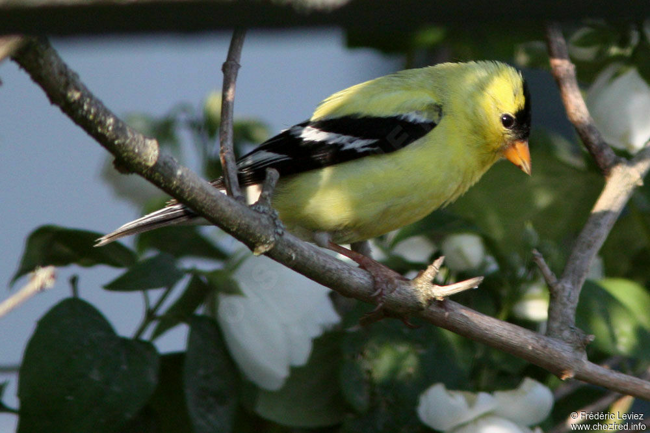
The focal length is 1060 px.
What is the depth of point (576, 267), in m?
0.261
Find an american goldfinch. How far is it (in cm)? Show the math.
Location: (382, 152)
Opposite edges: (99, 243), (528, 100)
Apparent span = sqrt((528 - 99)^2 + (243 - 100)^2) = 452 px
Physical span: about 12.4 cm
Depth = focal length * physical span / apparent span = 1060 * 12.4 / 452 = 29.1 cm
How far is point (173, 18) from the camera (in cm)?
14.1
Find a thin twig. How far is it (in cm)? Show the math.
Location: (228, 114)
Opposite edges: (228, 194), (234, 30)
Apparent span = sqrt((234 - 228)^2 + (194 - 30)^2) = 164 px
Physical span: about 3.6 cm
Depth = focal length * physical span / apparent span = 1060 * 3.6 / 164 = 23.3 cm
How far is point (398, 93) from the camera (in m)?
0.298
